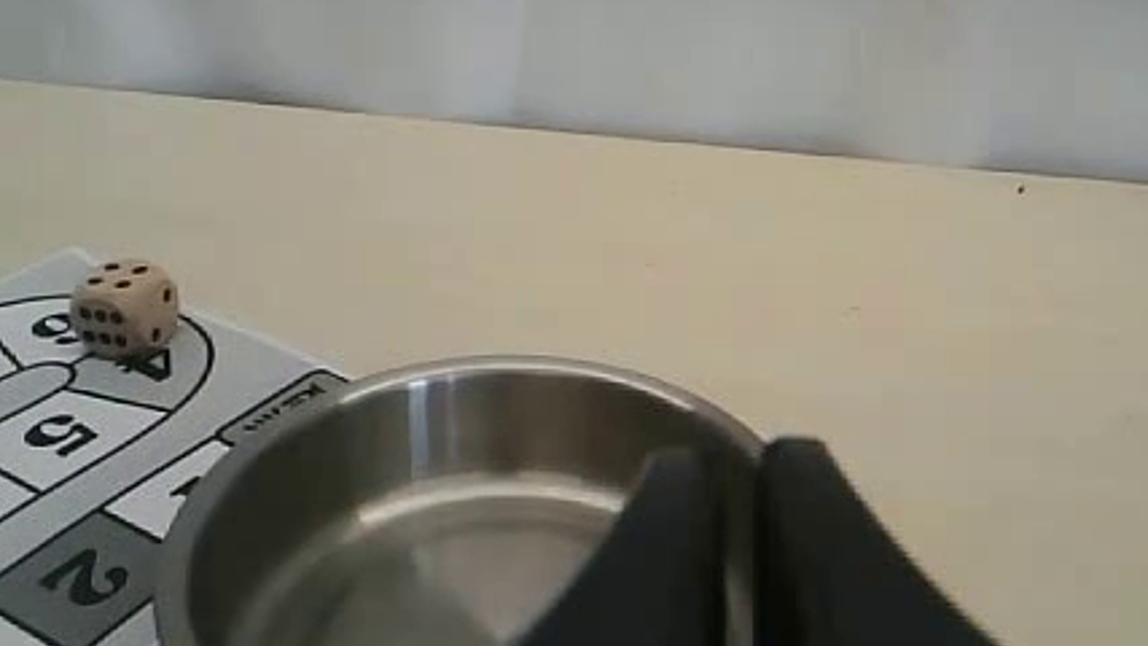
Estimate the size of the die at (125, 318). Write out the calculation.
True span: about 3.7 cm
Opposite edges: (125, 259), (125, 356)
Span in pixels = 356 - 259 = 97 px
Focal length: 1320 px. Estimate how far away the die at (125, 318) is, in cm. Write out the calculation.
Depth = focal length * true span / span in pixels = 1320 * 3.7 / 97 = 50.4 cm
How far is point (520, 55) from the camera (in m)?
0.72
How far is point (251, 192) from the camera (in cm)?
64.2
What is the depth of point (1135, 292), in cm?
61.3
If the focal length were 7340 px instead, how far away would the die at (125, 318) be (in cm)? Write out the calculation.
Depth = focal length * true span / span in pixels = 7340 * 3.7 / 97 = 280.0 cm
